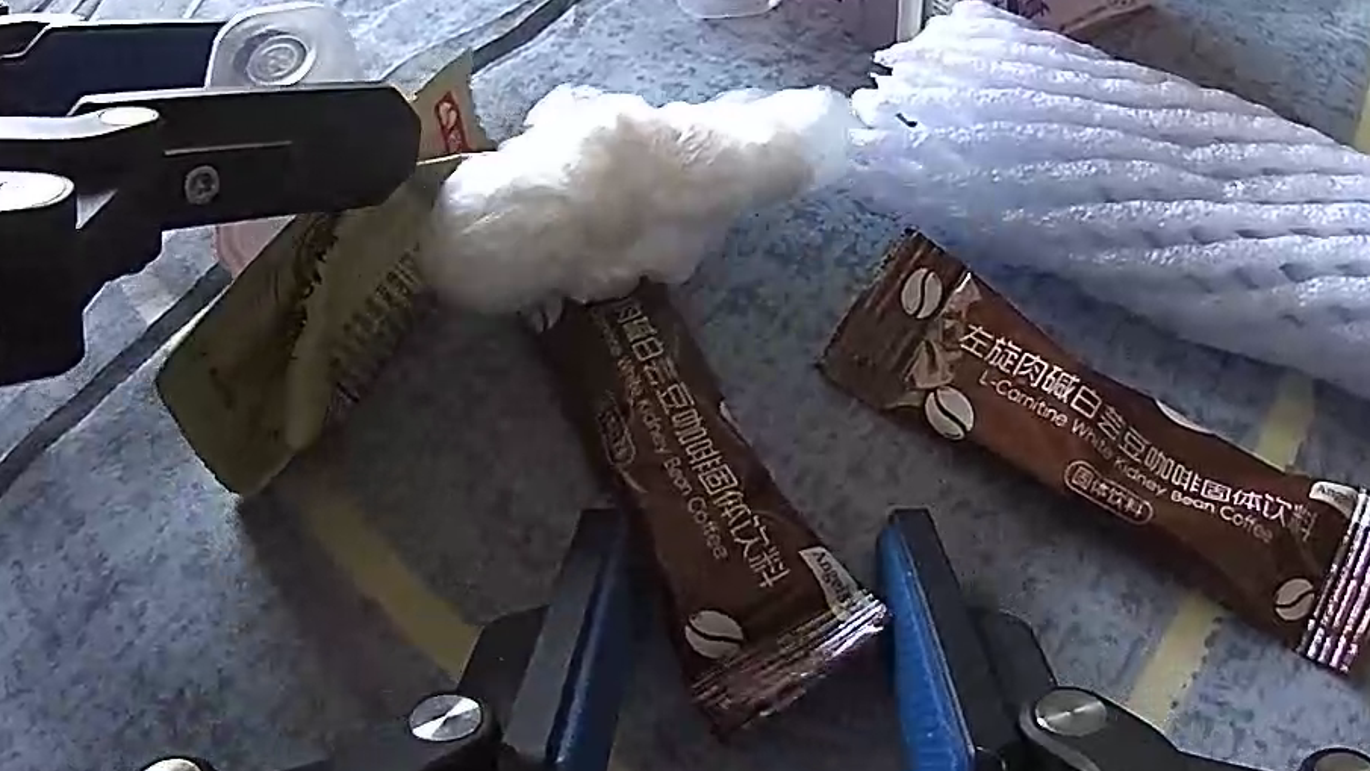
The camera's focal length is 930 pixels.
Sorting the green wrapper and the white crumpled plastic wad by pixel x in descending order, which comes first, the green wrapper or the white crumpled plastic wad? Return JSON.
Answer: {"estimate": "the white crumpled plastic wad"}
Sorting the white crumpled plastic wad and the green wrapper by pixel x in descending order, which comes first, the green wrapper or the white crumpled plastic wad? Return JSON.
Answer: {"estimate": "the white crumpled plastic wad"}
